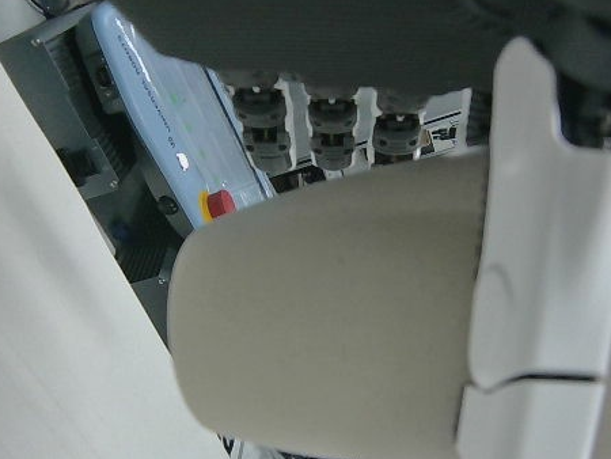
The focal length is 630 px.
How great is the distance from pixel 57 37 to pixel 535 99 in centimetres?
44.3

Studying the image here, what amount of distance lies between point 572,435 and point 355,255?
4.7 centimetres

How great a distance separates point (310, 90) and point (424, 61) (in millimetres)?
56

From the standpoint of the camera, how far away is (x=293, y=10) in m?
0.082

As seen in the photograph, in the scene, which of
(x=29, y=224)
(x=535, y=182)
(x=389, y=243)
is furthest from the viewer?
(x=29, y=224)

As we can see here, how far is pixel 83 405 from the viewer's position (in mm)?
327

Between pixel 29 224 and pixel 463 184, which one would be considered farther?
pixel 29 224

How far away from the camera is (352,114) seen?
160mm

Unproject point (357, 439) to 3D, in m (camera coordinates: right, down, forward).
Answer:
(0.010, 0.039, 0.114)

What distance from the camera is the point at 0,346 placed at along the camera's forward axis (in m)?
0.284

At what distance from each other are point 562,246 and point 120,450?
32.5cm

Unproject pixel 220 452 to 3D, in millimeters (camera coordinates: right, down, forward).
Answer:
(-62, 164, 461)

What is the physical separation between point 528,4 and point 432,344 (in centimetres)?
5.6

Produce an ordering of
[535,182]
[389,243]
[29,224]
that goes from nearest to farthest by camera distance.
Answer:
[535,182], [389,243], [29,224]

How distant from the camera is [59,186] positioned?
362 millimetres

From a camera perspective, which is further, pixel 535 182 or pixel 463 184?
pixel 463 184

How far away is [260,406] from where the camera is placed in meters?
0.123

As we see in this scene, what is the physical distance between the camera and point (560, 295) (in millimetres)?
76

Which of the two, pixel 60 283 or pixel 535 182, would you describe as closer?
pixel 535 182

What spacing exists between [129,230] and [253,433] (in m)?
0.452

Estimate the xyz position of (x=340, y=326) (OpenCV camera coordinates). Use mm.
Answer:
(6, 17, 112)

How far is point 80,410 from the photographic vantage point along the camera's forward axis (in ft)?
1.061

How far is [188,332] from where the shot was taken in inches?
5.15
